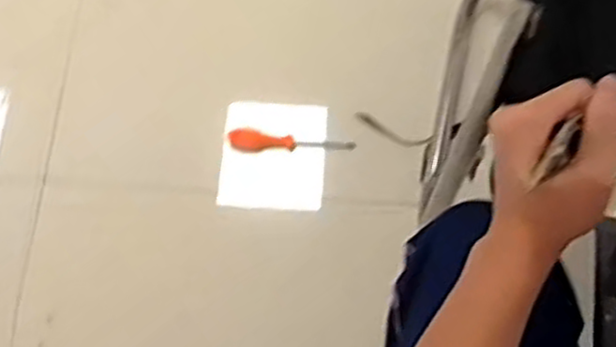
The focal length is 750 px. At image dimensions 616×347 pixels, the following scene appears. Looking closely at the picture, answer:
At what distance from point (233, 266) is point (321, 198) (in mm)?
186

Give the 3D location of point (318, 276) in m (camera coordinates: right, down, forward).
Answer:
(0.017, 0.174, 1.278)

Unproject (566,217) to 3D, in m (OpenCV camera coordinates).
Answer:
(0.149, 0.025, 0.437)

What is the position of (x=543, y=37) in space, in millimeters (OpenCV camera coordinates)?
(213, -123, 680)

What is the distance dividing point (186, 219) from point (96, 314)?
0.208m

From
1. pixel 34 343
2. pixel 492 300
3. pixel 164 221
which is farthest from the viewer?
pixel 164 221

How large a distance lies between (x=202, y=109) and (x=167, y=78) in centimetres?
8.4

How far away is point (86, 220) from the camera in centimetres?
119.3

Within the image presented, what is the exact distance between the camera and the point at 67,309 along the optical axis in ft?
3.779

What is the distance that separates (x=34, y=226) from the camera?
1.159 m

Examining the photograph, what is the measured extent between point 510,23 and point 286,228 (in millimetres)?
697

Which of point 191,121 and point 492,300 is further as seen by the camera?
point 191,121

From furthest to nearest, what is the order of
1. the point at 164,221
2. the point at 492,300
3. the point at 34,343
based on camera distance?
the point at 164,221 → the point at 34,343 → the point at 492,300

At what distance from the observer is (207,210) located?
4.167 ft

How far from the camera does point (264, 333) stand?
1.254 m

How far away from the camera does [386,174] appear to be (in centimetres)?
122.7

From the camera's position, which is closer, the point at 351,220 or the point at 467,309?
the point at 467,309

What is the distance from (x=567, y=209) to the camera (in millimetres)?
435

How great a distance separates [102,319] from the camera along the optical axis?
1174mm

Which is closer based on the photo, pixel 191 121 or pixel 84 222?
pixel 84 222

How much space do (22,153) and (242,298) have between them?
426 millimetres

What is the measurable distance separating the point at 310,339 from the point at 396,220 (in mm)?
244

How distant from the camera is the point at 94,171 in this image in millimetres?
1211
